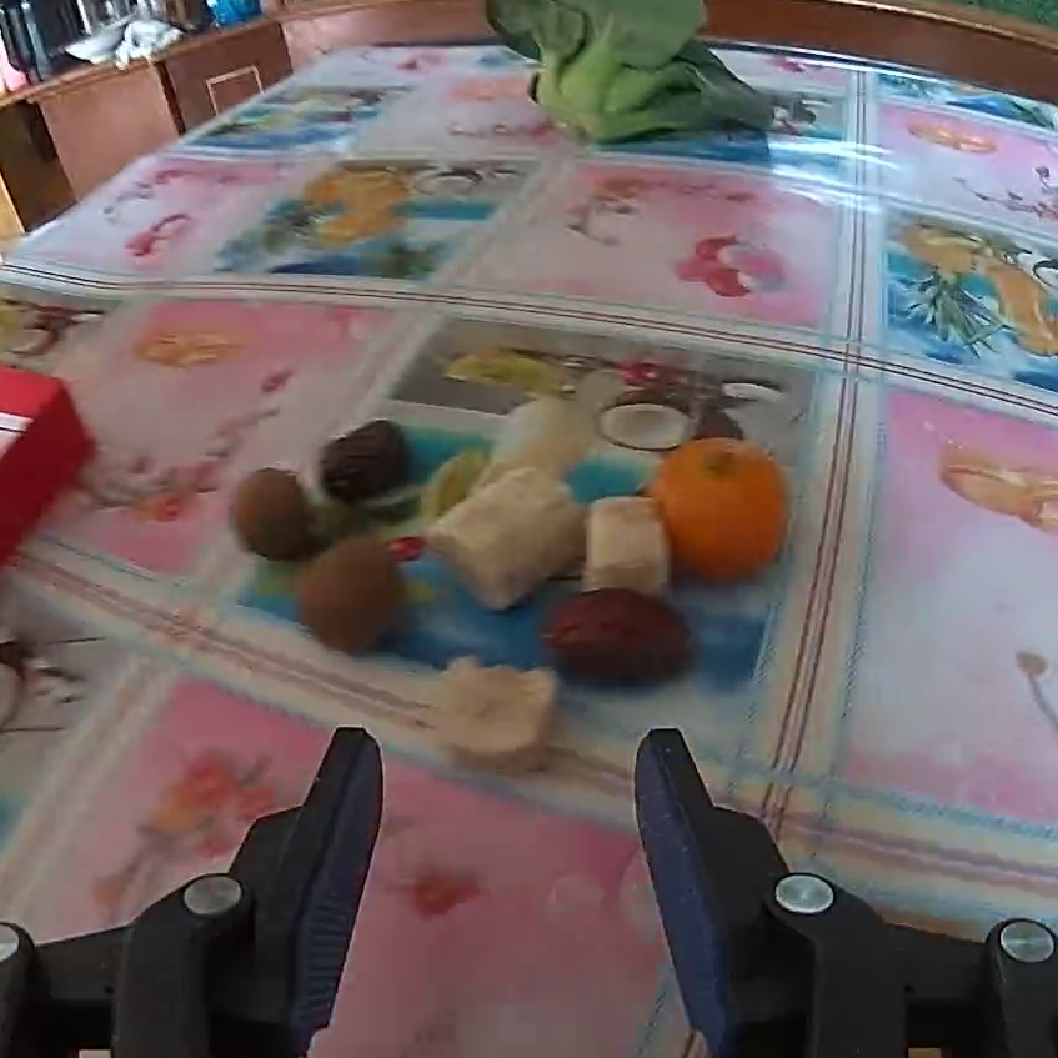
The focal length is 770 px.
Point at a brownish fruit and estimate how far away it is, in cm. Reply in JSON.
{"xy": [610, 637], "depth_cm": 14.9}
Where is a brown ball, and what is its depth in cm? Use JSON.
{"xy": [352, 586], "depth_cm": 15.8}
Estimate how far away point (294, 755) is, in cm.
15.3
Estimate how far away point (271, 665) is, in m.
0.169
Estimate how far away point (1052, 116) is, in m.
0.344
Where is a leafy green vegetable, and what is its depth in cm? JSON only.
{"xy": [623, 68], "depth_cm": 32.4}
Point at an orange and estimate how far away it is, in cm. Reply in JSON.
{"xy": [720, 496], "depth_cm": 15.3}
